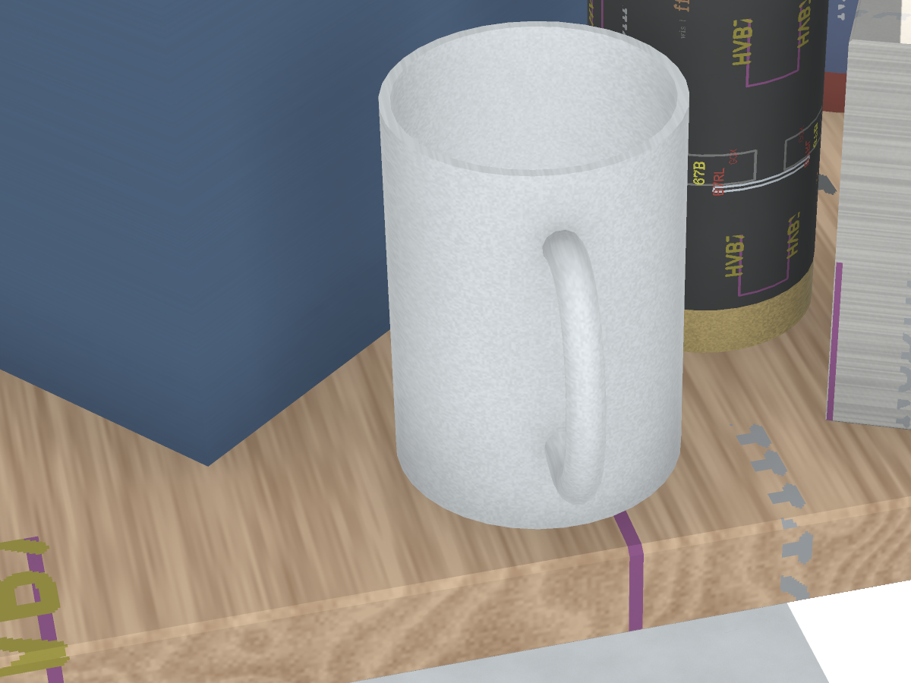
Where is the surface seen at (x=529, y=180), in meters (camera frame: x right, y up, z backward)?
(0.018, 0.039, -0.662)

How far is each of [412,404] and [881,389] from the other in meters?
0.132

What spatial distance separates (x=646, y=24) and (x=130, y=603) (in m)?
0.208

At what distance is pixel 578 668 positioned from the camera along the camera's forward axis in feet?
6.134

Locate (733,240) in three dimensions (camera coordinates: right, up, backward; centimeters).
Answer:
(7.9, 2.8, -76.7)

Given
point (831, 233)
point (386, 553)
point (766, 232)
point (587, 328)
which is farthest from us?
point (831, 233)

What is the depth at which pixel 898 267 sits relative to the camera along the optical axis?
28.56 inches

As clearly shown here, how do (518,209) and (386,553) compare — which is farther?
(386,553)

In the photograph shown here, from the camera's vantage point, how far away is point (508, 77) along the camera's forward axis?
732 mm

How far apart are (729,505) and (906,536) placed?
5.0 centimetres

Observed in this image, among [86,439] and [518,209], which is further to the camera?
[86,439]

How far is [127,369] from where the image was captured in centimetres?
75.3

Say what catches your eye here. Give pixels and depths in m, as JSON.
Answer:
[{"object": "mug", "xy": [536, 269], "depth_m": 0.677}]

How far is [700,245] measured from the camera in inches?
30.22

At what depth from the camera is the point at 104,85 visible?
69.8 centimetres

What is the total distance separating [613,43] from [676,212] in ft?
0.178

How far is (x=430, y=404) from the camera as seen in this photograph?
716 mm

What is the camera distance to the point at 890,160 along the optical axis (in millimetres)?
708
